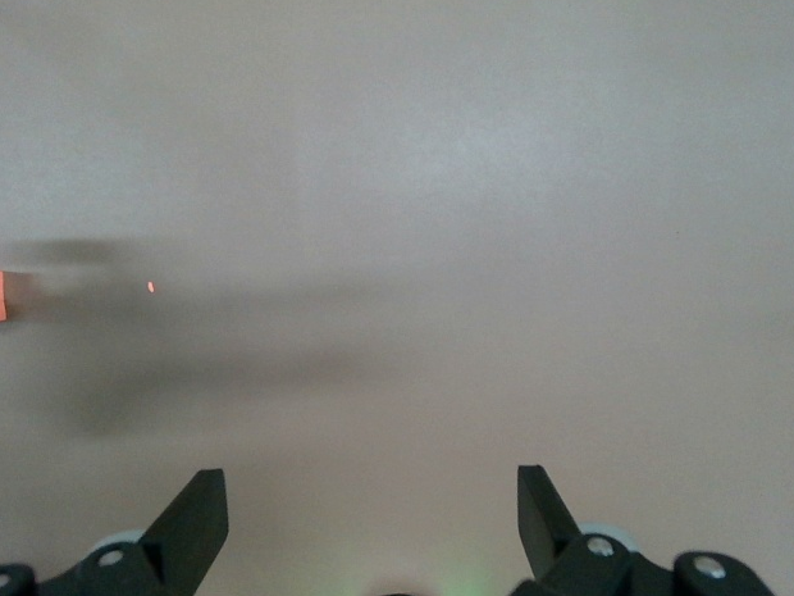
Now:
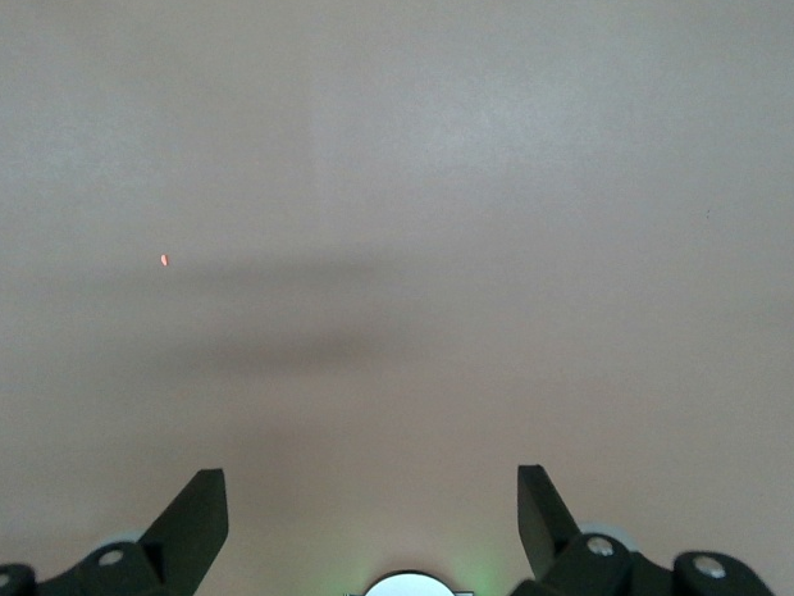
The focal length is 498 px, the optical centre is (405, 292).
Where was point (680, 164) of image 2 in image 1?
[649, 188]
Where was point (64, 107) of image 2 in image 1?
[53, 139]
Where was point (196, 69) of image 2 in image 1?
[183, 103]
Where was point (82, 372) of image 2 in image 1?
[67, 400]
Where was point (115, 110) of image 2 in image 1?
[104, 142]
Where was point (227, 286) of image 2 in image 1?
[213, 312]
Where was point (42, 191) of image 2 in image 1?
[30, 221]
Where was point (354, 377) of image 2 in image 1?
[340, 399]
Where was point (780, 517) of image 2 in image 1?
[761, 528]
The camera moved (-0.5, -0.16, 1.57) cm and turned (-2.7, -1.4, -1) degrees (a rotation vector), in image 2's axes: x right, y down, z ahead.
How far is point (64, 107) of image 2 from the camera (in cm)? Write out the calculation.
In image 1: (53, 139)
Lens distortion: small
Corrected for the turn = (53, 139) rotated by (2.7, 1.4, 1) degrees = (68, 110)
Parallax in x = 68 - 64 = 4 px, too small to triangulate
Depth ≈ 58.2 cm
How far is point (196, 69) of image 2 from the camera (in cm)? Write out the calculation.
In image 1: (183, 103)
Lens distortion: small
Corrected for the turn = (183, 103) rotated by (2.7, 1.4, 1) degrees = (197, 74)
Parallax in y = 74 - 69 = 5 px, too small to triangulate
Depth ≈ 57.1 cm
